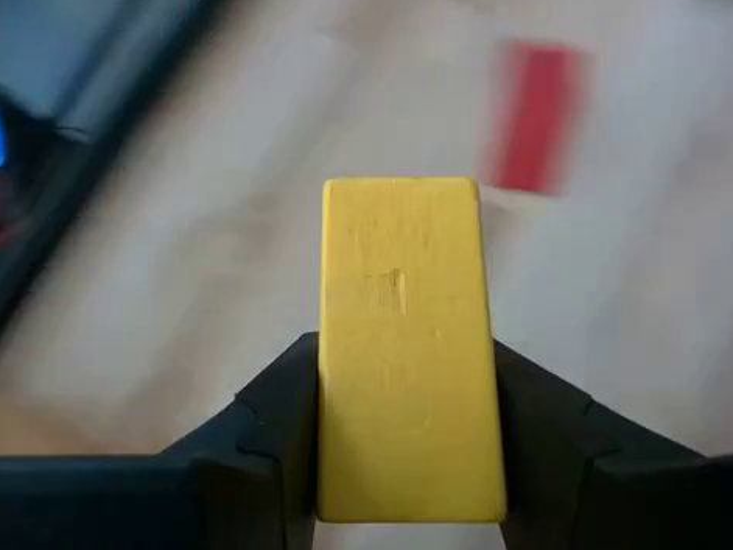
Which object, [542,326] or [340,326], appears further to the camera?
[542,326]

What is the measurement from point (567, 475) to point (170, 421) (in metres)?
0.223

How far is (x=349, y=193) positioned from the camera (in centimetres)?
9.9

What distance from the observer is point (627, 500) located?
0.054 meters

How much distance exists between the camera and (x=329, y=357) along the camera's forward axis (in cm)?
9.0

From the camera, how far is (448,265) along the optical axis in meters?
0.096

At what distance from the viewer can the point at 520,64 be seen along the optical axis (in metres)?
0.259

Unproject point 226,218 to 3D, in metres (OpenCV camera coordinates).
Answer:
(-0.077, -0.031, 0.275)

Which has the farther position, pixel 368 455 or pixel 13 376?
pixel 13 376

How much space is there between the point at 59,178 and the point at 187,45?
0.115 meters

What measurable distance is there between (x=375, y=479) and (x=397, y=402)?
1.3 centimetres

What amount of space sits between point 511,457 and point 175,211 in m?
0.251

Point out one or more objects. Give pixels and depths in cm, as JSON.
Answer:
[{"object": "yellow block", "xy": [406, 341], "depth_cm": 9.1}]

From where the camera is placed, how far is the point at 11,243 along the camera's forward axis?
0.944 feet

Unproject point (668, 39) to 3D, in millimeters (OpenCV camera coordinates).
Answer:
(144, -112, 243)

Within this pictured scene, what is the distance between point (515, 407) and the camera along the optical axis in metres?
0.080

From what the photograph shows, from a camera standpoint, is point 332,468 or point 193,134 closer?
point 332,468

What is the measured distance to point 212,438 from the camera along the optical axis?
6.4 centimetres
